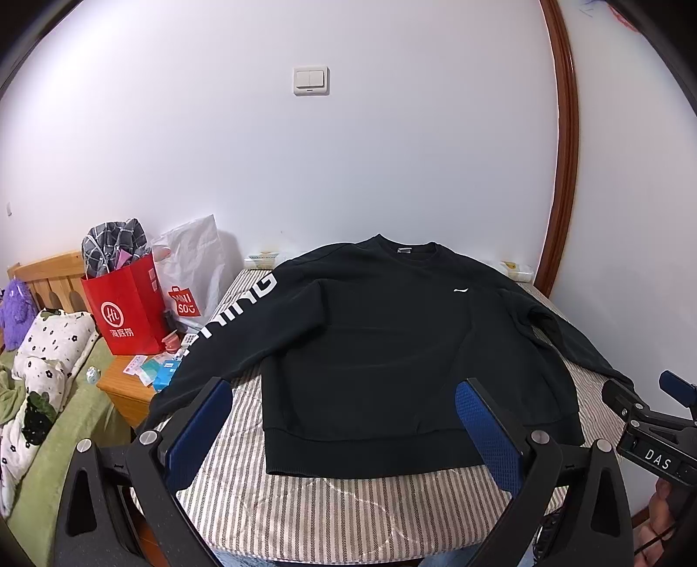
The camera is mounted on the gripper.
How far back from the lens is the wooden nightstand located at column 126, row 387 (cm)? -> 51.2 cm.
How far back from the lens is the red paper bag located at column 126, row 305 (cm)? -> 53.7 cm.
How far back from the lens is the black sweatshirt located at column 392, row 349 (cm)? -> 44.5 cm.
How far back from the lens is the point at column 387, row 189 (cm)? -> 65.7 cm.
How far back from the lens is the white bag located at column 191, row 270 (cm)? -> 60.6 cm.
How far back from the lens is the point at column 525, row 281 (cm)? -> 71.8 cm.
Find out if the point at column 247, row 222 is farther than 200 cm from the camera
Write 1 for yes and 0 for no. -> 0
